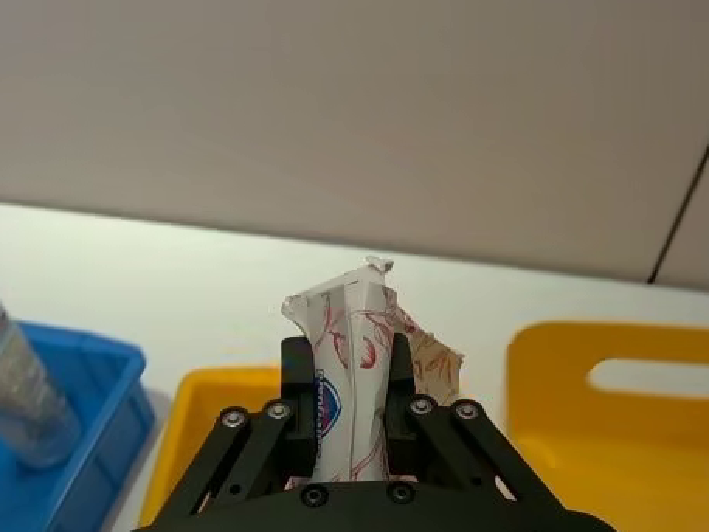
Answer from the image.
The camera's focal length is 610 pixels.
depth from camera for pixel 669,0
[A] 38.3 centimetres [B] 83.1 centimetres [C] 17.7 centimetres
[A] 38.3 centimetres
Which one is more distant from the lens: pixel 636,20 or pixel 307,208?
[A] pixel 636,20 [B] pixel 307,208
[B] pixel 307,208
From this vantage point, how far off is pixel 455,197?
[A] 53.2 centimetres [B] 256.6 centimetres [C] 116.8 centimetres [D] 563.6 centimetres
[A] 53.2 centimetres
What is the depth value of pixel 92,58?
[A] 11.0 centimetres [B] 23.8 centimetres [C] 51.2 centimetres [D] 110.2 centimetres
[C] 51.2 centimetres
From where the camera stands, is pixel 110,464 or pixel 677,272 closer?
[A] pixel 677,272 [B] pixel 110,464
[B] pixel 110,464
